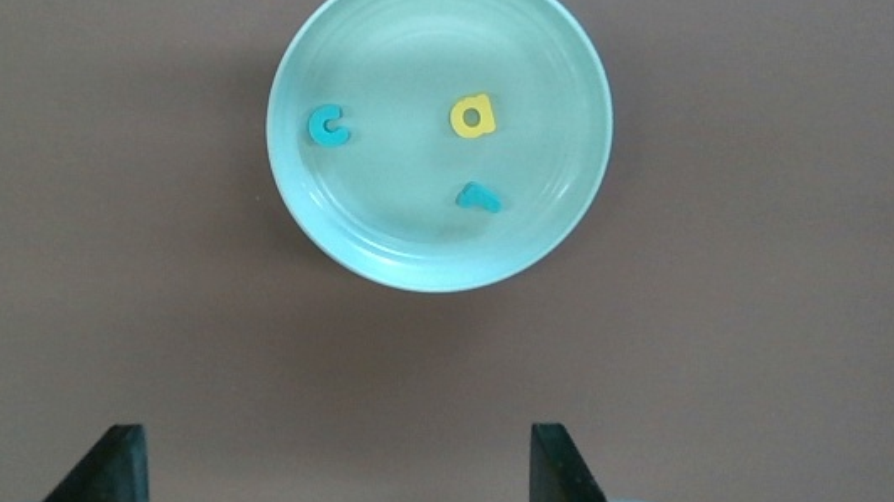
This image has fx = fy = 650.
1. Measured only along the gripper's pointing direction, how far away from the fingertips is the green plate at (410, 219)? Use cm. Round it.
Approx. 25 centimetres.
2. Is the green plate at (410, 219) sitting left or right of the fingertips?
Right.
